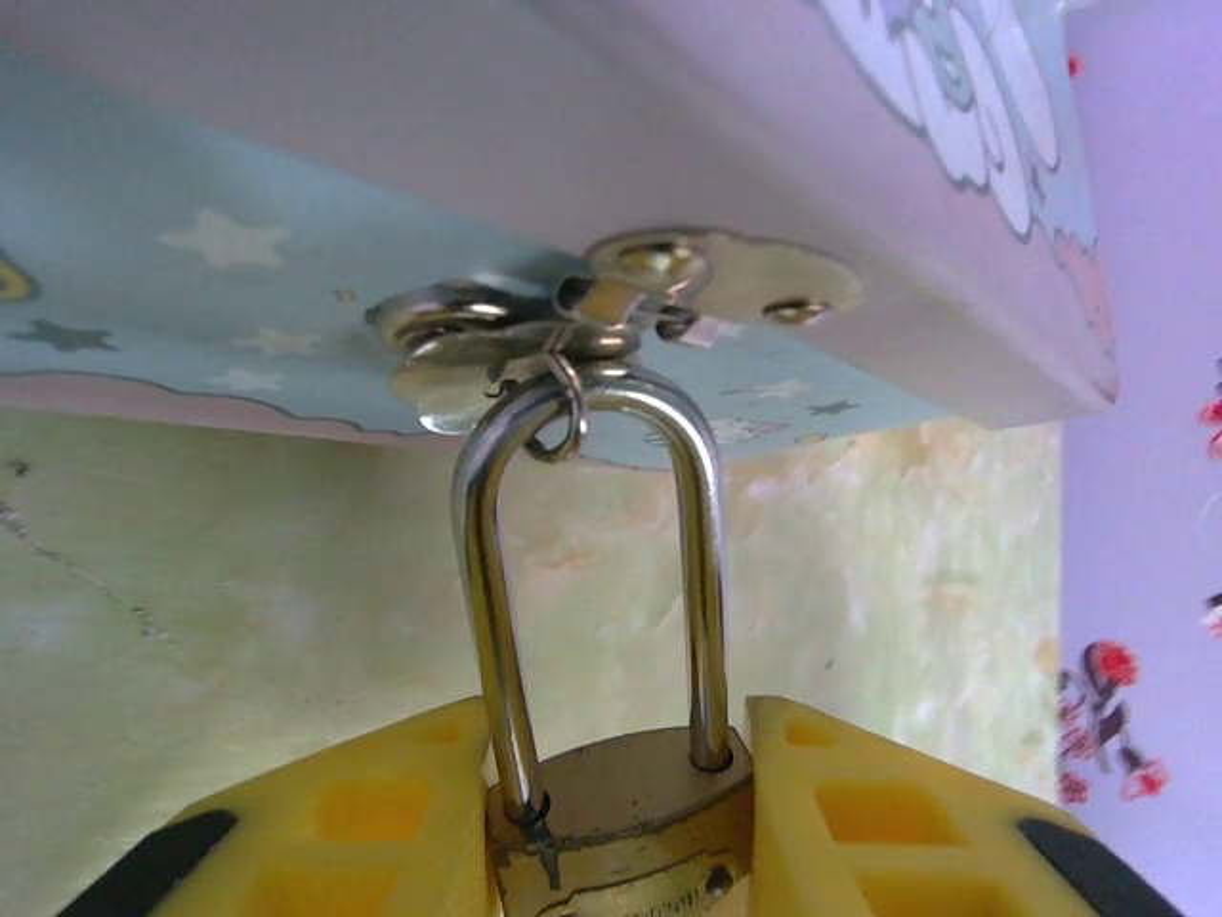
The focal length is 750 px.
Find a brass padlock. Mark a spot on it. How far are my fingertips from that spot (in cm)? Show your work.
Where the fingertips would meet: at (619, 692), depth ≈ 9.5 cm
Brass padlock: at (631, 826), depth ≈ 7.3 cm
Ahead = object depth − fingertip depth = 7.3 − 9.5 = -2.2 cm
Right of the fingertips ≈ 0.1 cm
Down from the fingertips ≈ 0.6 cm
Distance = √(ahead² + right² + down²) = √((-2.2)² + 0.1² + 0.6²) = 2.3 cm
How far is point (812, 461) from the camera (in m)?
0.228
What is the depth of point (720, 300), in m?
0.057
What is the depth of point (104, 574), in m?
0.089
